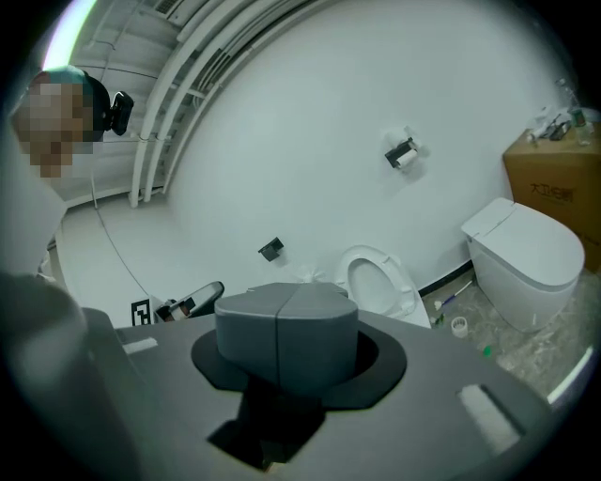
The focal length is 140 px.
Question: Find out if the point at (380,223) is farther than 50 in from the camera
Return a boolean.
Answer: False

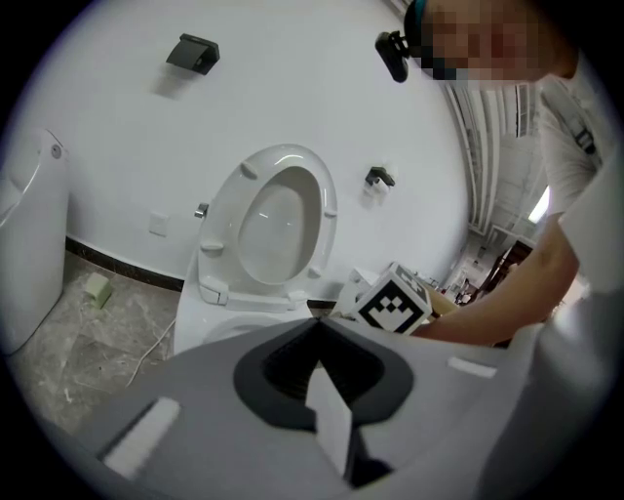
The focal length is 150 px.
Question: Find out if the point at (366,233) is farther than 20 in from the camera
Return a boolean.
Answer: True

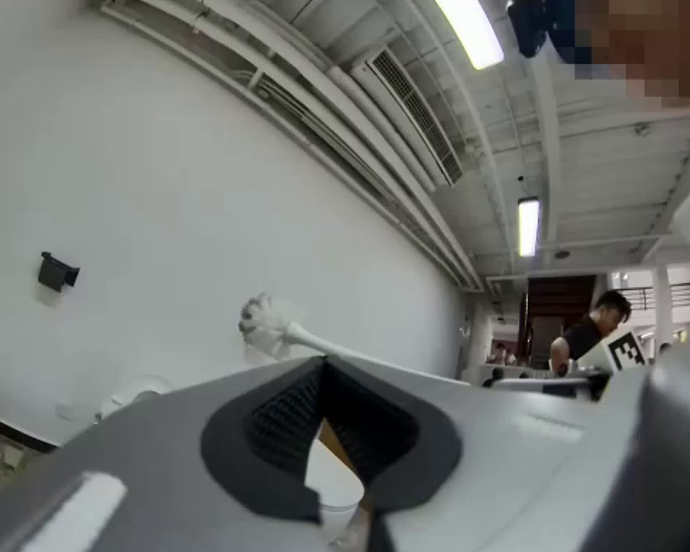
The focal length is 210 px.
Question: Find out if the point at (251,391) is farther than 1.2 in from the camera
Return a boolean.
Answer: True

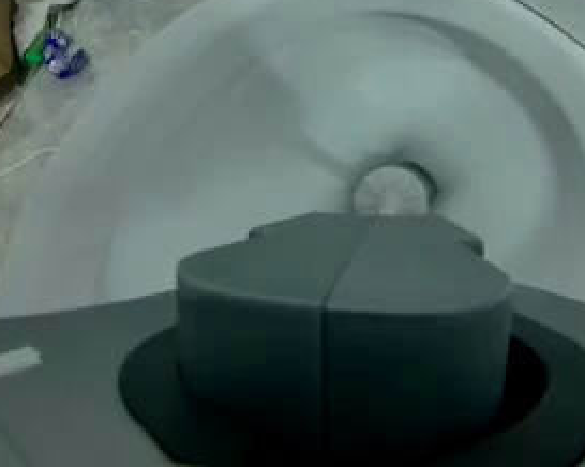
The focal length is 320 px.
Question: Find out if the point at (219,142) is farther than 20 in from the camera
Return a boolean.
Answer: False

